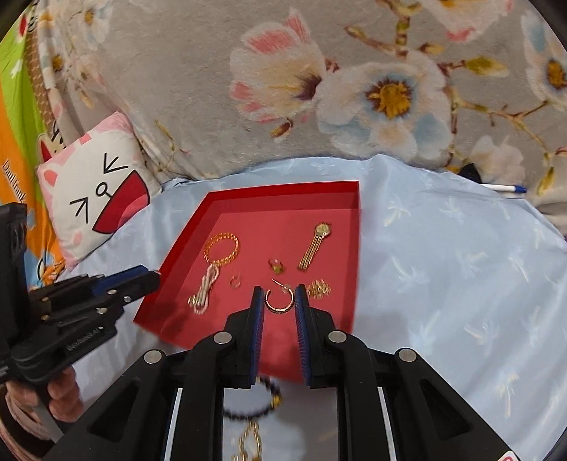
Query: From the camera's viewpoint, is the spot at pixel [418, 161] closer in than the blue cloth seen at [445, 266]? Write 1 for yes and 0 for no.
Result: 0
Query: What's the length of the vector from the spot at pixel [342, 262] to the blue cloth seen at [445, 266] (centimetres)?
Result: 12.9 cm
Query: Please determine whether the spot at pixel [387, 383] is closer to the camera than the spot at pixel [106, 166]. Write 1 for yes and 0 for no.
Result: 1
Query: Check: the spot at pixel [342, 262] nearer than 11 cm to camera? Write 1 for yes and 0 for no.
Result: 0
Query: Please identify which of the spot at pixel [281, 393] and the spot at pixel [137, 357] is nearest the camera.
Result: the spot at pixel [281, 393]
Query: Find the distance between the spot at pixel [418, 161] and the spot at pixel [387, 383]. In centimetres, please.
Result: 38.0 cm
